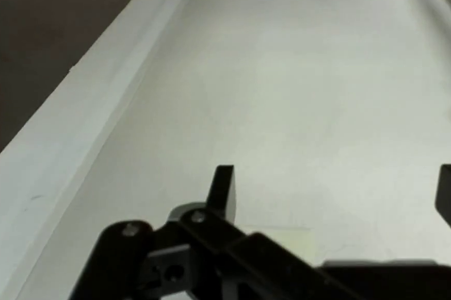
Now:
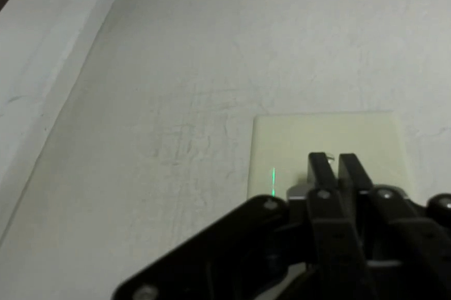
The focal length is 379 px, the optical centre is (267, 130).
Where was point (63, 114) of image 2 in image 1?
[70, 208]
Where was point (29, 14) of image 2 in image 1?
[54, 124]
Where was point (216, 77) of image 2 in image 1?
[190, 189]
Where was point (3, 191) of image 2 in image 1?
[20, 269]
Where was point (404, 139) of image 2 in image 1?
[316, 251]
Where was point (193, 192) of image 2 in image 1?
hidden
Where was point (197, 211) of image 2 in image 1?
hidden
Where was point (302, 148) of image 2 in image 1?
hidden
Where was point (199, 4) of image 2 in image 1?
[185, 129]
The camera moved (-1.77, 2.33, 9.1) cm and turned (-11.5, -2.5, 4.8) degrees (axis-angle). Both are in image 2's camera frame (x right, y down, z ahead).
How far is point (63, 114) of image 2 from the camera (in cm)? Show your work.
In image 1: (70, 208)
Lens distortion: small
Without the rotation = (70, 208) rotated by (11.5, 2.5, -4.8) degrees = (99, 145)
Disparity in x = 99 - 63 = 36 px
Pixels from centre = 99 - 267 = -168 px
Depth = (focal length · move right - pixels from centre · move ahead) / disparity = (379 · (-1.77) - (-168) · 9.1) / 36 = (-670.83 - (-1528.8)) / 36 = 857.97 / 36 = 23.8 cm
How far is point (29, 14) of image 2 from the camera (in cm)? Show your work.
In image 1: (54, 124)
Lens distortion: small
Without the rotation = (54, 124) rotated by (11.5, 2.5, -4.8) degrees = (69, 65)
Disparity in y = 65 - 14 = 51 px
Pixels from centre = 65 - 130 = -65 px
Depth = (focal length · move down - pixels from centre · move ahead) / disparity = (379 · 2.33 - (-65) · 9.1) / 51 = (883.07 - (-591.5)) / 51 = 1474.57 / 51 = 28.9 cm
